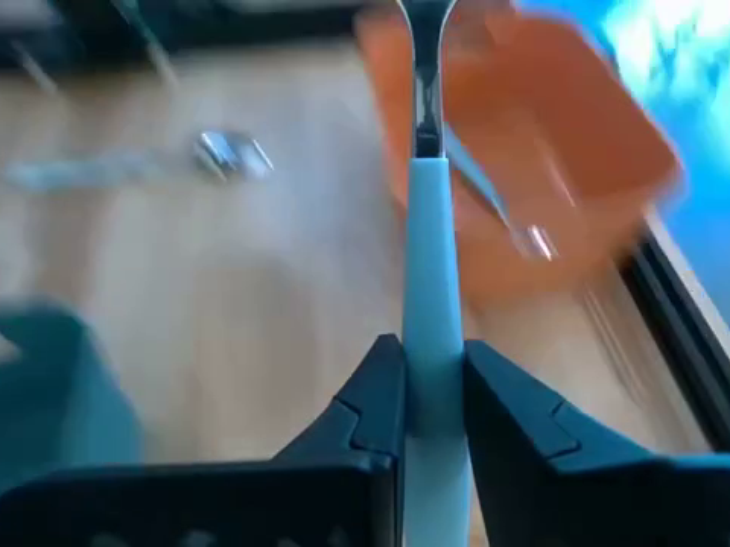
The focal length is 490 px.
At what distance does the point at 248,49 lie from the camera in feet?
1.56

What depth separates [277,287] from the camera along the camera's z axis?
30.3cm

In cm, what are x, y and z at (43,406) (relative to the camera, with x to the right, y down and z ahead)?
(-15.3, 6.4, 24.4)

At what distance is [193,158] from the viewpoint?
0.38m

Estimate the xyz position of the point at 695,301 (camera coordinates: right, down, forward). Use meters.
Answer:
(0.176, 0.015, 0.250)

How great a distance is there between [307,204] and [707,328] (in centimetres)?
25.0

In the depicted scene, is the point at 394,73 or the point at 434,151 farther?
the point at 394,73

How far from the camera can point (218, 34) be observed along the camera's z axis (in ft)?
1.54

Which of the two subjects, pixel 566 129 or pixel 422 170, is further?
pixel 566 129

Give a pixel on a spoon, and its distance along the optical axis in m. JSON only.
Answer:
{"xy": [428, 228], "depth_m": 0.108}

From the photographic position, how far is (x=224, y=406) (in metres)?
0.26

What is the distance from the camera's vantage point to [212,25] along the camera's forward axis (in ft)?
1.55

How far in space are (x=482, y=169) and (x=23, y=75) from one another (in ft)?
1.40

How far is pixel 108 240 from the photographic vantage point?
335 millimetres

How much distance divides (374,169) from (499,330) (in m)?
0.16

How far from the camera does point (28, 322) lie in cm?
20.7

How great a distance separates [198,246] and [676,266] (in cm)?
29.0
